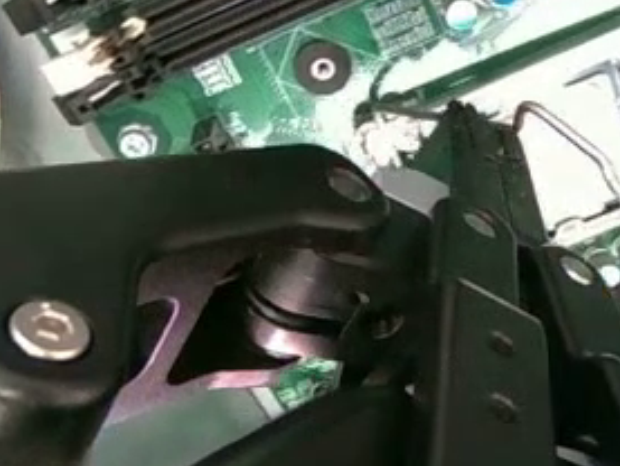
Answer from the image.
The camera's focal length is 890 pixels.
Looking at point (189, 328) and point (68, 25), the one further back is point (68, 25).
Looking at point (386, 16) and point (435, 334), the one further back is point (386, 16).
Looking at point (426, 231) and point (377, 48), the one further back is point (377, 48).
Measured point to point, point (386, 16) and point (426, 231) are 7.0 cm apart.
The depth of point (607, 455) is 9.1 cm.
